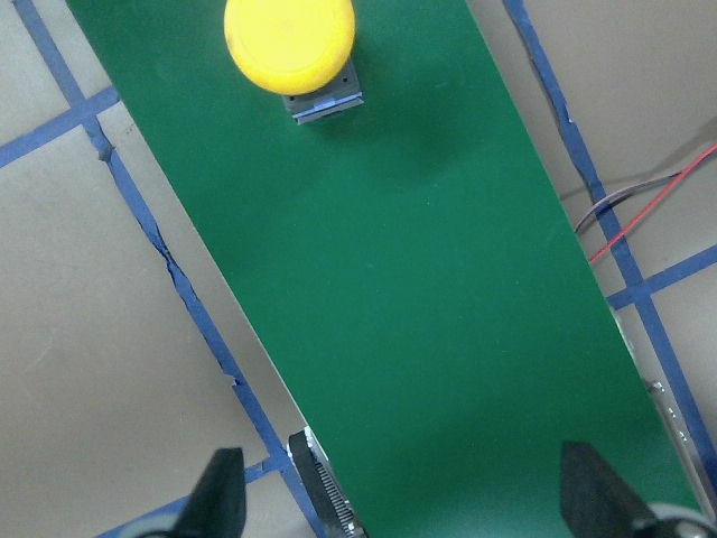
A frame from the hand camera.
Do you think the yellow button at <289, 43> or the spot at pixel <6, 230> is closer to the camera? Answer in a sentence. Pretty sure it's the yellow button at <289, 43>.
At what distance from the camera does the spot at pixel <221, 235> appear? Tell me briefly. Somewhere near 23.2 cm.
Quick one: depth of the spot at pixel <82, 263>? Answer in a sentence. The camera is 31.1 cm from the spot at pixel <82, 263>.
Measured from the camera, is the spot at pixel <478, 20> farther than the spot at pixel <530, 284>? Yes.
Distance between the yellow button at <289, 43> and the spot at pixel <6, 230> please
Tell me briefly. Best guess: 24.9 cm.
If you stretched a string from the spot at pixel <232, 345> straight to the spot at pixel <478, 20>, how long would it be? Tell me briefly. Roughly 23.3 cm.
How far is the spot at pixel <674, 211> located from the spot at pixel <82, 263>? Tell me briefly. Around 34.6 cm.
